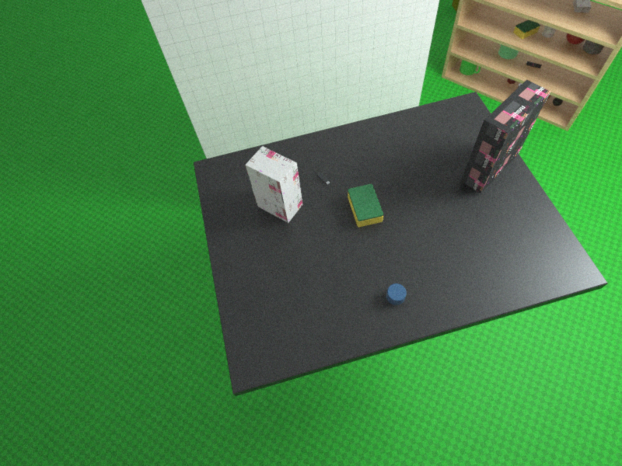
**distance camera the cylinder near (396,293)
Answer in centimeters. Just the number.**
91.9

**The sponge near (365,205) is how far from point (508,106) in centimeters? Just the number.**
36.9

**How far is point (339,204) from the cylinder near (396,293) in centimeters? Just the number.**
27.4

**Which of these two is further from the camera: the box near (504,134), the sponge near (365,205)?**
sponge

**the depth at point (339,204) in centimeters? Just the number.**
107.3

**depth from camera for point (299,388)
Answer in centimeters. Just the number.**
152.5

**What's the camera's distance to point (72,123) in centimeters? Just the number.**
227.2

